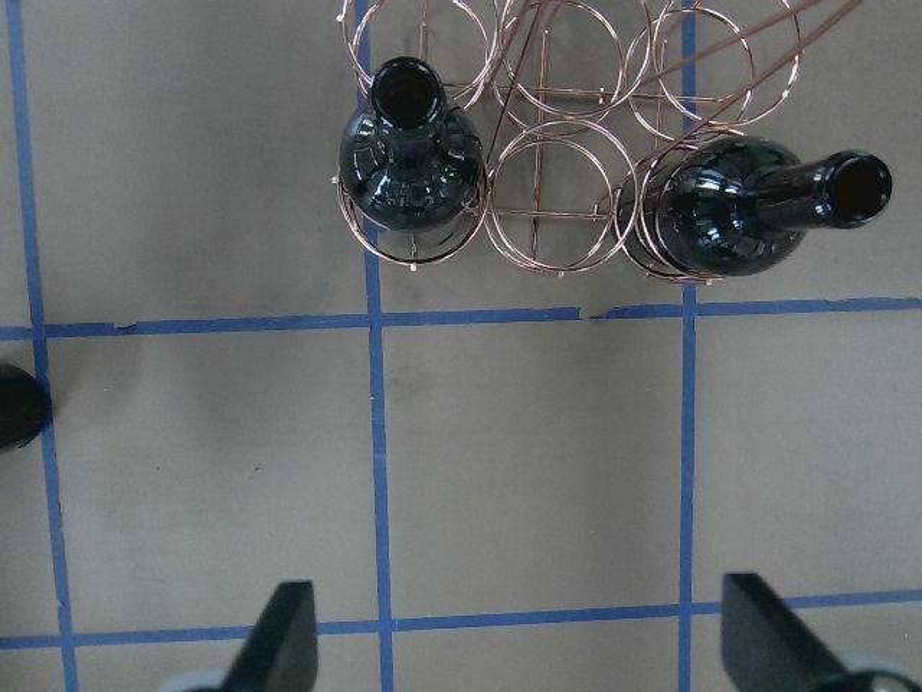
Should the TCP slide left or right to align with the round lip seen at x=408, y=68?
left
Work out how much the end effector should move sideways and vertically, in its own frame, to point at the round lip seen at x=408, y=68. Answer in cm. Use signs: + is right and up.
[-3.2, 14.9]
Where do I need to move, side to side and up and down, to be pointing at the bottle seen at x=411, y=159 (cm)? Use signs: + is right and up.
[-3.5, 12.7]
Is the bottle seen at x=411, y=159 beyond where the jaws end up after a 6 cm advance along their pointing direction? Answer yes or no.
yes
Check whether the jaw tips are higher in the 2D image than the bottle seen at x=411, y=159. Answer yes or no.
no
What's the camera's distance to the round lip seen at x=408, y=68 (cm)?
23.5
